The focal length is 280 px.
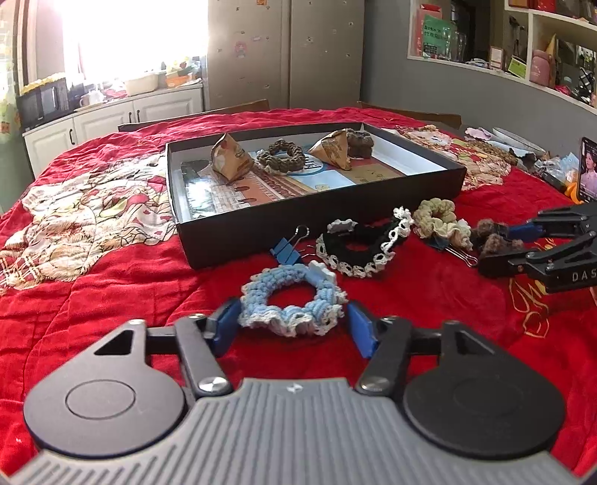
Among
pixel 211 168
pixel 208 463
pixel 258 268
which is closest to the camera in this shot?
pixel 208 463

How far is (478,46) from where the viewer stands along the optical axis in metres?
1.798

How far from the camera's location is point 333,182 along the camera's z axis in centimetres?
30.9

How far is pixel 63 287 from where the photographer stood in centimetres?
16.6

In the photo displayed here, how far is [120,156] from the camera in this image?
1.346 feet

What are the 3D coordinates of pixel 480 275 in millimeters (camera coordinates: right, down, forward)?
(151, 31, 190)

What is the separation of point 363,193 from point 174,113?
1.736 meters

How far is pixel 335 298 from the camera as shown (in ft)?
0.513

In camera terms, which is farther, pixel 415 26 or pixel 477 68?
pixel 415 26

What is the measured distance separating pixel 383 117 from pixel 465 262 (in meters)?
0.589

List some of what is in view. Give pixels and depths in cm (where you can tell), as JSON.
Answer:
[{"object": "black tray", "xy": [317, 228], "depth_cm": 22.4}, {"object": "brown scrunchie", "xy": [282, 157]}, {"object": "phone", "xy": [588, 170]}, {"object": "blue binder clip", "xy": [287, 250], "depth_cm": 20.6}, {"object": "cream scrunchie", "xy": [440, 222], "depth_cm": 21.6}, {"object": "blue-and-white crocheted scrunchie", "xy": [293, 299], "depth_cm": 17.3}]

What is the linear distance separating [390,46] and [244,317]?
169.8 cm

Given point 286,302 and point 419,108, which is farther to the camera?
point 419,108

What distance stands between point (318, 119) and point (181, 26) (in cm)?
186.5

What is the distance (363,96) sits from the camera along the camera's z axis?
161.1 cm

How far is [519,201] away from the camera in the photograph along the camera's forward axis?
0.316 m

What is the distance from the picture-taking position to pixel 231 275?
19.3 cm

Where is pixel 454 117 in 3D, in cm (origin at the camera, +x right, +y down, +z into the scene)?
(64.0, -48.3, 91.1)
